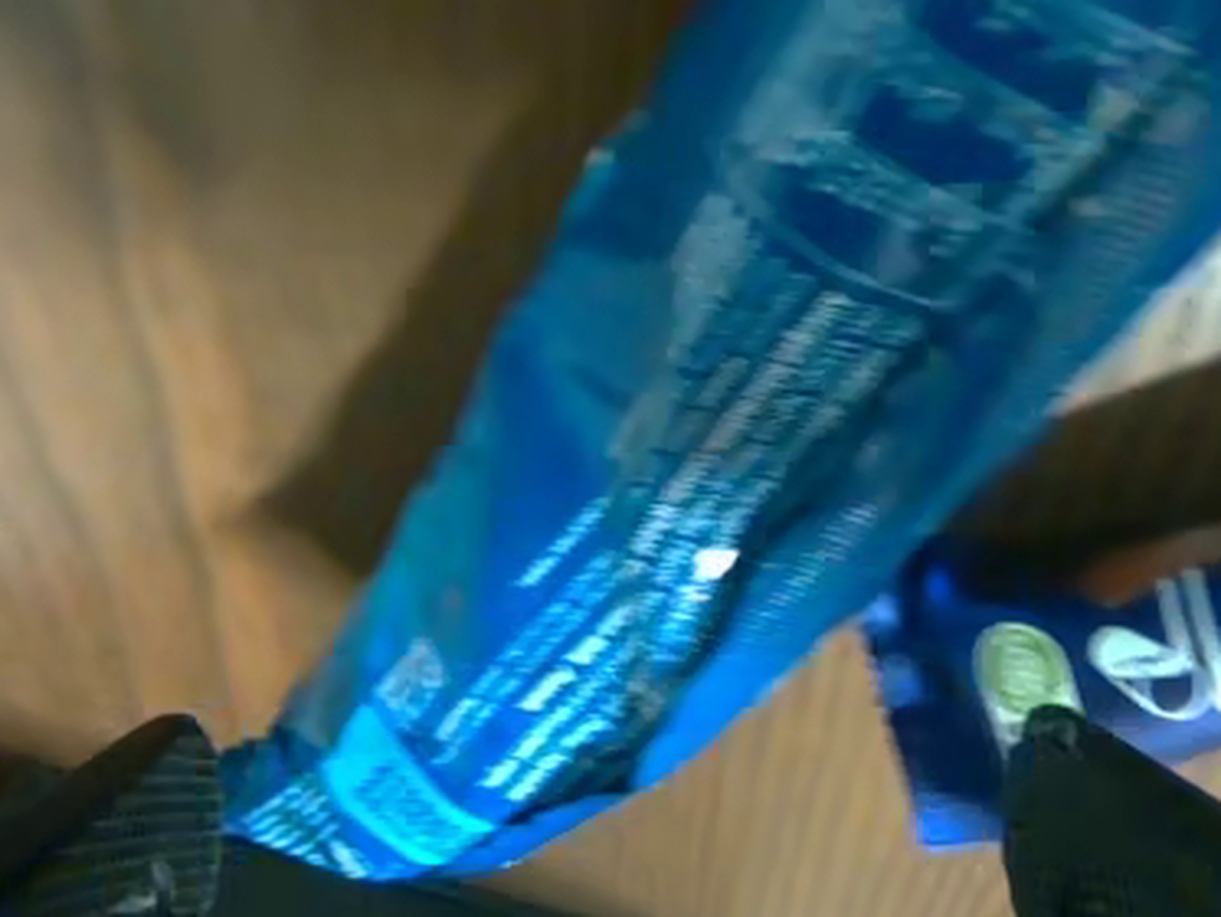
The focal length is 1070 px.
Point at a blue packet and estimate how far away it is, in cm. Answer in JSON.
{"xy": [1019, 47], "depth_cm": 6.3}
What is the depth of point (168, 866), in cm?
8.4
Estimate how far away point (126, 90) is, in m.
0.132
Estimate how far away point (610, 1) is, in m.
0.108
